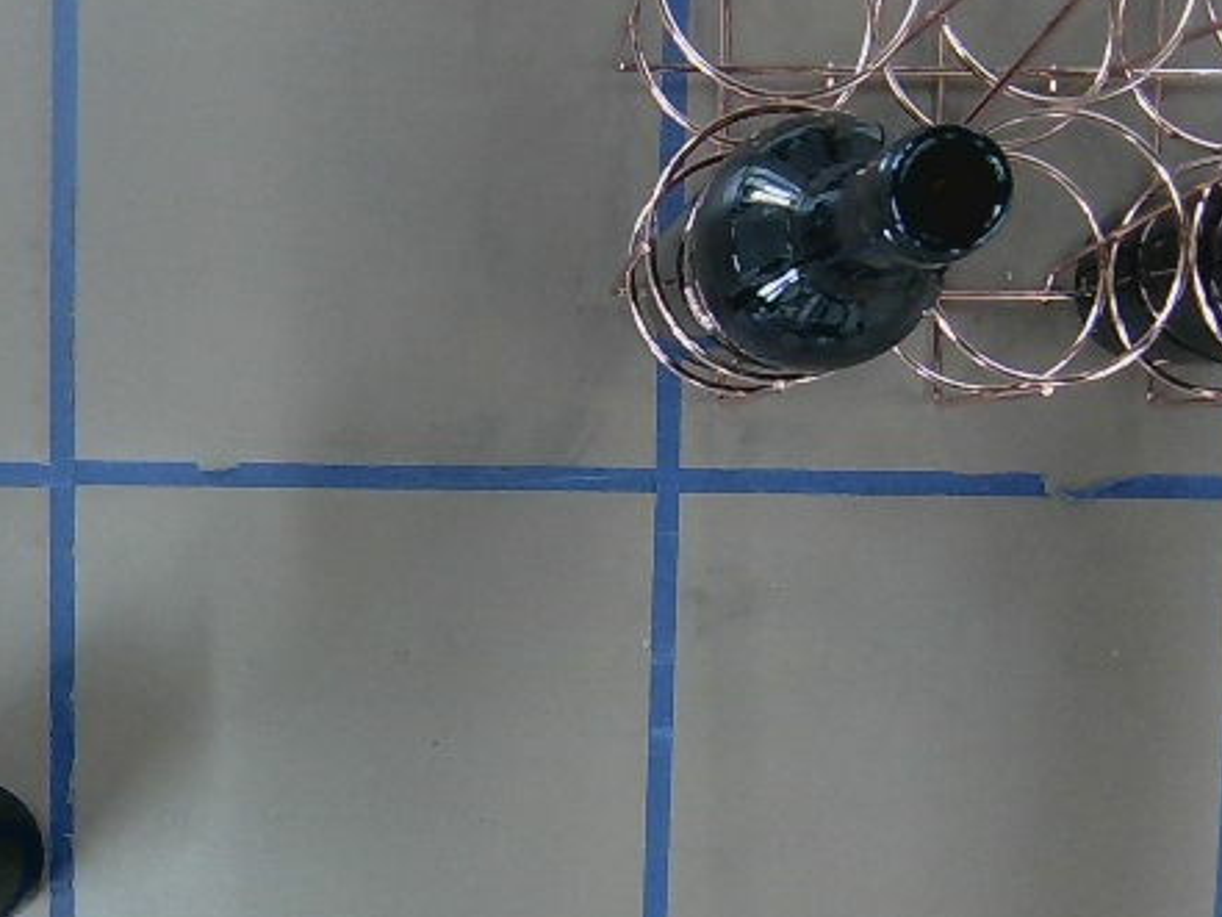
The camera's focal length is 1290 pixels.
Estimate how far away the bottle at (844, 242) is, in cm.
35.7
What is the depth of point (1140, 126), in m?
0.512
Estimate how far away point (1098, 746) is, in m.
0.528
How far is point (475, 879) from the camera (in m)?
0.530
